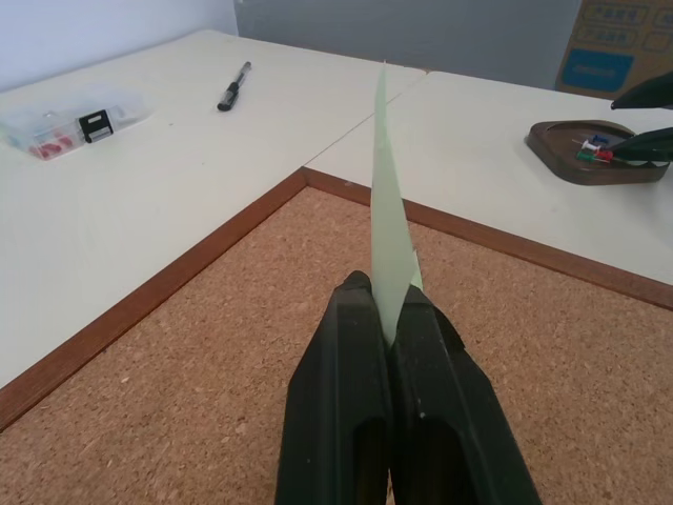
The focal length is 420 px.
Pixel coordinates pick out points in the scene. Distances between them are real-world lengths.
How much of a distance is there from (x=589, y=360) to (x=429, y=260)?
9.0 centimetres

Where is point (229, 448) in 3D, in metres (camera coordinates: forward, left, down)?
(0.154, 0.040, 0.073)

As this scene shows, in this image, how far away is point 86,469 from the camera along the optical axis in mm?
149

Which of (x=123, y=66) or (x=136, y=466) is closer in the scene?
(x=136, y=466)

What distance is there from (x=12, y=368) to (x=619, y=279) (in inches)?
11.94

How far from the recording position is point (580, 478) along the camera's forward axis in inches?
5.71

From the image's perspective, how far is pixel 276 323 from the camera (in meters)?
0.200

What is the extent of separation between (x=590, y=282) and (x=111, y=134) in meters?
0.399

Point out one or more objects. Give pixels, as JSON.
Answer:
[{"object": "note", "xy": [391, 233]}]

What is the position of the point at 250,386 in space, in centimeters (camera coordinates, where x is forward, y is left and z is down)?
(17.4, 3.6, 5.5)

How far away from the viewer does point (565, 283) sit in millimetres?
219

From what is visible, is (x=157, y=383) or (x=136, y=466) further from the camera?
(x=157, y=383)

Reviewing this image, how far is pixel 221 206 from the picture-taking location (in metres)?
0.286

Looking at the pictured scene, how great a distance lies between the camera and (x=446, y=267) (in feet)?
0.750

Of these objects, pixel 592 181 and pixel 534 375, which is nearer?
pixel 534 375

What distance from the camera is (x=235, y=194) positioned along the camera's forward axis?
29.8cm

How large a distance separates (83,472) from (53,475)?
1.1 centimetres

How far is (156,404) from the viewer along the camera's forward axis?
0.168m
